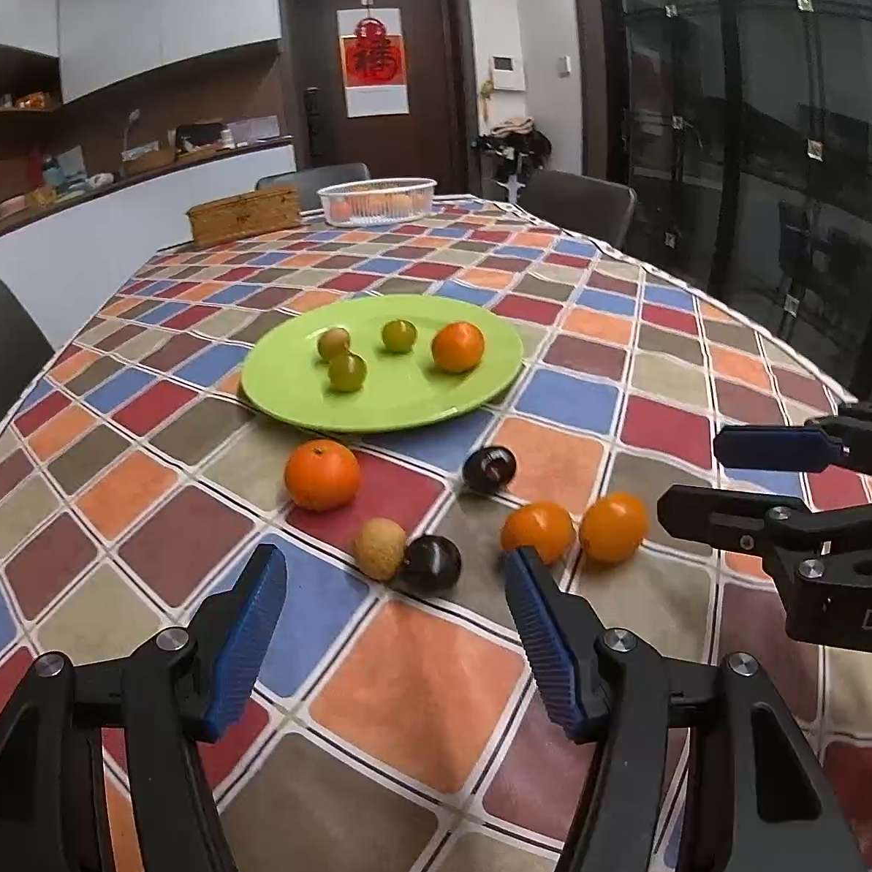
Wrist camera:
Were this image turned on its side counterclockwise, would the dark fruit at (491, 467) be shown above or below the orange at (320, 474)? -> above
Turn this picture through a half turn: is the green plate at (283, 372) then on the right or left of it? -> right
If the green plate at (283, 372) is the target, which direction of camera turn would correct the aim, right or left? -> left
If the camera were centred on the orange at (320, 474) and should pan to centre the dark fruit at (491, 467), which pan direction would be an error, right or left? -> left
